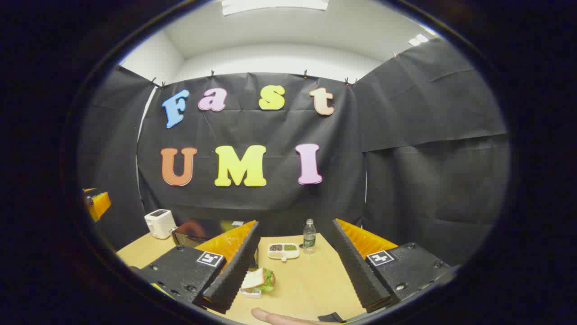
Query: Compute the norm of the vector from the surface at (x=258, y=85) to the surface at (x=244, y=149). (Unit: mm)
Result: 597mm
Query: In this picture, how far from the camera is the surface at (x=258, y=85) in mm?
Result: 983mm
Query: What depth would a depth sensor at the camera report for the surface at (x=244, y=149) in mm?
Result: 955mm
